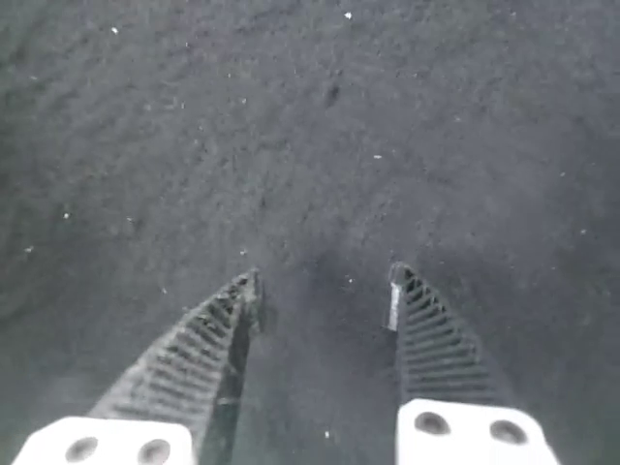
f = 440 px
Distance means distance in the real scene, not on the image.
The segment joining the spot at <446, 287> and the spot at <560, 138> has a length of 5.9 centimetres.
The direct distance between the spot at <38, 223> and the spot at <153, 210> works out to 3.8 centimetres.
In camera coordinates, the spot at <38, 223> has a depth of 14.6 centimetres.
Seen from the camera, the spot at <560, 138> lies at a depth of 14.0 centimetres.
The depth of the spot at <488, 112> is 14.0 centimetres.
The camera depth at the spot at <153, 210> is 14.5 centimetres.
In camera coordinates, the spot at <572, 296> has a depth of 14.1 centimetres.
